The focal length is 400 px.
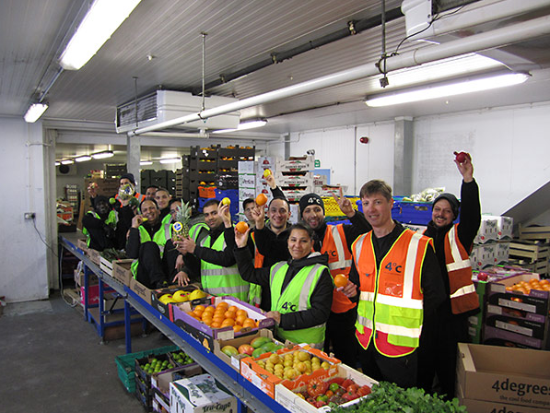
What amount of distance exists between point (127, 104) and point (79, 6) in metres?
3.74

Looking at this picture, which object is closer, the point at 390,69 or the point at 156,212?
the point at 390,69

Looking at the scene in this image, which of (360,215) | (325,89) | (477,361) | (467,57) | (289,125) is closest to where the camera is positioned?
(477,361)

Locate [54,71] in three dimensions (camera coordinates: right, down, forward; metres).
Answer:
(-2.66, -1.63, 4.80)

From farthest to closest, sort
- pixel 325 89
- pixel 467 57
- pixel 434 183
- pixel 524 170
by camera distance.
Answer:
pixel 434 183, pixel 524 170, pixel 325 89, pixel 467 57

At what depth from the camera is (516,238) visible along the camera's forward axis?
9.08 m

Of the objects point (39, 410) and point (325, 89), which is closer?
point (39, 410)

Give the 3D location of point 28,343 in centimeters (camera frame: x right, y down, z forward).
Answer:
(-371, 206, 598)

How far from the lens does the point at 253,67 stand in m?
4.99

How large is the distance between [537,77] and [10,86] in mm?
7725

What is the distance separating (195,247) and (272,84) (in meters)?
3.33

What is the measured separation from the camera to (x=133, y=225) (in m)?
4.83

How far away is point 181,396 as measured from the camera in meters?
3.07

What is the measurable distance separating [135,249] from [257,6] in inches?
120

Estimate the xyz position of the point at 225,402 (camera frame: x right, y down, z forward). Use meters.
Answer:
(-0.37, 1.47, 2.98)

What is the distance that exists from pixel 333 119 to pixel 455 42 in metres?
8.28

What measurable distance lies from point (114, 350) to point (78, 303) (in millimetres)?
2607

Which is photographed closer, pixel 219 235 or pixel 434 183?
pixel 219 235

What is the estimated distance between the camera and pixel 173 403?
322 centimetres

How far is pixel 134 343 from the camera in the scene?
591 centimetres

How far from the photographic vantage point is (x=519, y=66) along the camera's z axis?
3.04m

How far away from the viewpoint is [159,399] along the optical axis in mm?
3798

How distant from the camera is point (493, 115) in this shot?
8927mm
